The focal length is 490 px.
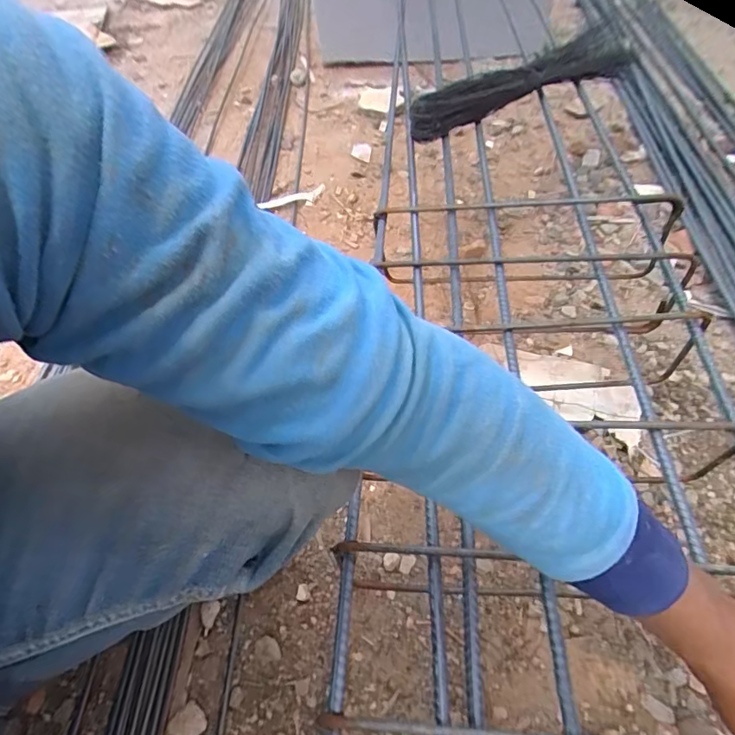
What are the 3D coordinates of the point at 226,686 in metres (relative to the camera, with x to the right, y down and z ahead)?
(-0.139, 0.314, 0.485)

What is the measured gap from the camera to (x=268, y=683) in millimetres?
483

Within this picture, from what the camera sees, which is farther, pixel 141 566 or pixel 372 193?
pixel 372 193

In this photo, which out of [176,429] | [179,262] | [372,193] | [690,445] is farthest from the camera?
[372,193]

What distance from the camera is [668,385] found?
2.171 feet

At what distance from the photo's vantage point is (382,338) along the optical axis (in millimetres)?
216

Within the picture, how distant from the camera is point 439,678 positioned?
1.088 ft

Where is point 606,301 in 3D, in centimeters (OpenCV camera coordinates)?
(37.5, -10.4, 77.1)

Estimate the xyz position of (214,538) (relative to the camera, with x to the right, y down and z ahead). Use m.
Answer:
(-0.077, 0.087, 0.249)

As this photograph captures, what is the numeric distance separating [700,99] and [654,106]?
12.7 cm

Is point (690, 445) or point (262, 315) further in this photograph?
point (690, 445)

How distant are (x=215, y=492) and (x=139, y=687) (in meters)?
0.386

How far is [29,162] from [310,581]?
49.3 cm

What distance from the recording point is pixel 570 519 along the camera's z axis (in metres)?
0.252

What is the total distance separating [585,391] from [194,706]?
1.814 ft

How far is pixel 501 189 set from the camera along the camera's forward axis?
0.968 metres

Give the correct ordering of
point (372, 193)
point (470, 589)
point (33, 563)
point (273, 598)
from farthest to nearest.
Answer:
point (372, 193) > point (273, 598) > point (470, 589) > point (33, 563)

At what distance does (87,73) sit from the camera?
15.2 centimetres

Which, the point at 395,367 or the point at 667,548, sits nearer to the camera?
the point at 395,367

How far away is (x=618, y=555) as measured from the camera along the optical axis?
25.6cm

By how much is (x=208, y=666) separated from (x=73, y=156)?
513 mm

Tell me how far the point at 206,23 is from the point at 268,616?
180.3 centimetres

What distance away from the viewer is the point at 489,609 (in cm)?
51.1
